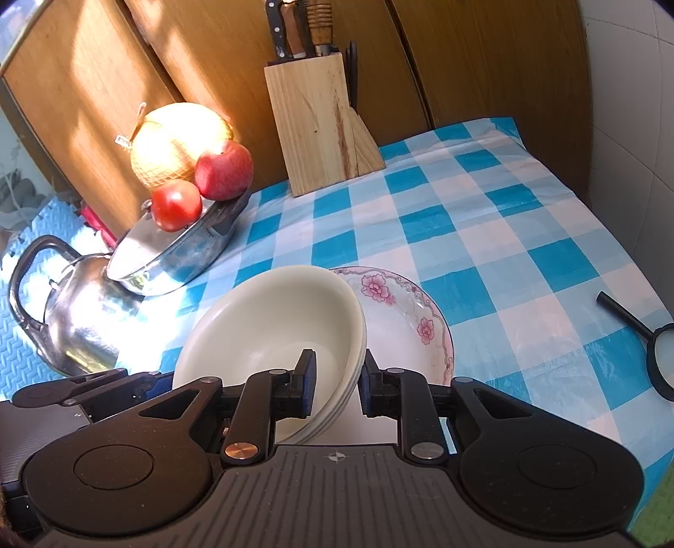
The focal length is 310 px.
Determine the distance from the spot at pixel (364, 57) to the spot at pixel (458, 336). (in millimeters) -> I get 439 mm.
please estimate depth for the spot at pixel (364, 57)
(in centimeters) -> 40.5 cm or so.
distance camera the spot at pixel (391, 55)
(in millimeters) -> About 401 mm.
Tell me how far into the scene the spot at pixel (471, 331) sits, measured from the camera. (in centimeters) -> 23.5 cm, roughly.
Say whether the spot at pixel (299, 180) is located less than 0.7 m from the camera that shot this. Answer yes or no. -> Yes
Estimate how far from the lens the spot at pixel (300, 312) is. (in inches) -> Depth: 6.8 in.
